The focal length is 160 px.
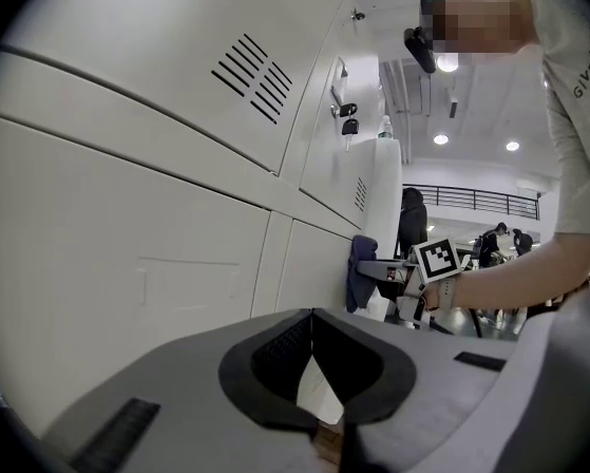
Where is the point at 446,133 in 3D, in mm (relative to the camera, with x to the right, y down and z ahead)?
(4674, -3187, 3083)

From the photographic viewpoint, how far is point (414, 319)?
22.4 cm

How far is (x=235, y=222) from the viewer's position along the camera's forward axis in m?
0.112

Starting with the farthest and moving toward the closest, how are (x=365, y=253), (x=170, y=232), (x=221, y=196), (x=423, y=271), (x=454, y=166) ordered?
1. (x=454, y=166)
2. (x=365, y=253)
3. (x=423, y=271)
4. (x=221, y=196)
5. (x=170, y=232)

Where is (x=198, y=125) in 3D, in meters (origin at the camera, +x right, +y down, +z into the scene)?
(-0.060, -0.066, 0.077)

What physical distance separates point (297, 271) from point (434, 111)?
5.867 metres

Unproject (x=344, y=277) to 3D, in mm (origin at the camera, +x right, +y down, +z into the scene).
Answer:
(100, 84, 311)

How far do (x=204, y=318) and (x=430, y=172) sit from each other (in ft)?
22.408

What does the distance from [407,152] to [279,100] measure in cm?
662.2

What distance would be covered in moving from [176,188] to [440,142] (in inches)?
258.58

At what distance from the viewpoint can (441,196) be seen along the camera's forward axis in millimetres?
4203

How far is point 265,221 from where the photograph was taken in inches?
5.22

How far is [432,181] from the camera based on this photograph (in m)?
4.273

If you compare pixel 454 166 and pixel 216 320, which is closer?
pixel 216 320

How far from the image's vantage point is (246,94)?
93 millimetres

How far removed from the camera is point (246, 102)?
95 mm

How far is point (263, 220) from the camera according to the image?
13.1 centimetres

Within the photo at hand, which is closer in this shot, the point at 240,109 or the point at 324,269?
the point at 240,109

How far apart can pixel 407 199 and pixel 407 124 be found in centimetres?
467.1

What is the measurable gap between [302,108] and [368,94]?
0.373 meters

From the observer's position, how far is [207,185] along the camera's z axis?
91 mm

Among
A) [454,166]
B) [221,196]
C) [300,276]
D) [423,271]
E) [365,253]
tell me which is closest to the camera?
[221,196]

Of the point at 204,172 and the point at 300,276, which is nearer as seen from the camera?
the point at 204,172
